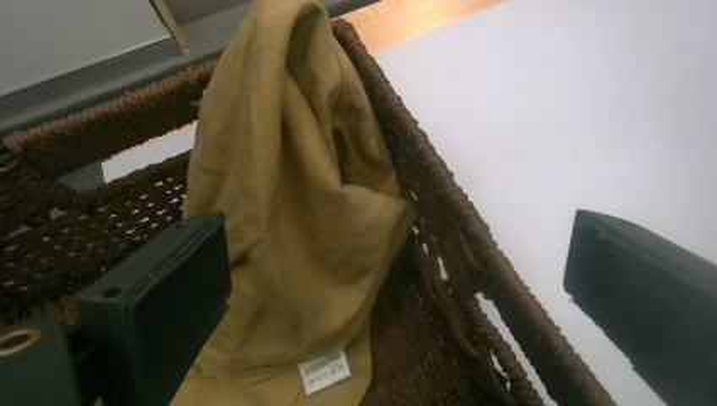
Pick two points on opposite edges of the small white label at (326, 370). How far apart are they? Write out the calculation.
True size ≈ 2.6 cm
Edges: (301, 381), (347, 362)
Apparent size = sqrt((347 - 301)^2 + (381 - 362)^2) = 50 px
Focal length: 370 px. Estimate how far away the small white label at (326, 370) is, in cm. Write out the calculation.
Distance from the camera = focal length * true size / apparent size = 370 * 2.6 / 50 = 19.2 cm
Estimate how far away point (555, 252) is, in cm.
25.4
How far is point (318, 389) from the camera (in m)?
0.19
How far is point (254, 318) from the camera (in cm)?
15.9
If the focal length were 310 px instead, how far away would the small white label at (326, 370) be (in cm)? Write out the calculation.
Distance from the camera = focal length * true size / apparent size = 310 * 2.6 / 50 = 16.1 cm
